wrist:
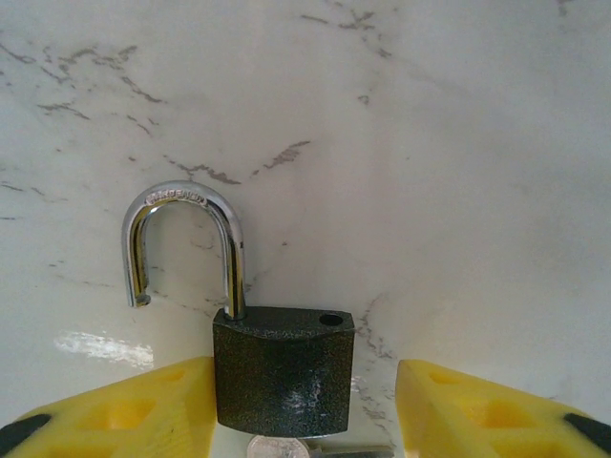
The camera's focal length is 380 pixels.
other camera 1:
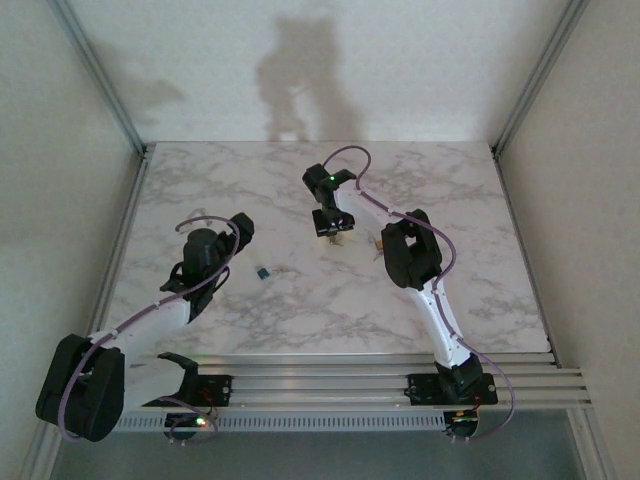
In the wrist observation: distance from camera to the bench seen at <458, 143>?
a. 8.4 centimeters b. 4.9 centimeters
a
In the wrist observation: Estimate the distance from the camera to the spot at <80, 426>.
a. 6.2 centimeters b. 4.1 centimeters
a
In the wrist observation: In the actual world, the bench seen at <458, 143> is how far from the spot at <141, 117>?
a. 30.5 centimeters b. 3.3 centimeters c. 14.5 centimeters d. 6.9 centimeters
d
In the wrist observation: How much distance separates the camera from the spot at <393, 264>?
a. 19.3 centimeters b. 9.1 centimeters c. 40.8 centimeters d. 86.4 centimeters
b
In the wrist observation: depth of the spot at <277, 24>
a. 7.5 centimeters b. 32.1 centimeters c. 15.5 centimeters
a
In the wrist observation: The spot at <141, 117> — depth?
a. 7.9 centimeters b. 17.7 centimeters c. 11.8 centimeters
a
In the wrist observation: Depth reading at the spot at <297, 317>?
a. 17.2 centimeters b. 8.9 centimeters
b
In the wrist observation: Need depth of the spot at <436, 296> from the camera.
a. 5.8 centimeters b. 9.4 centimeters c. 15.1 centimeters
b
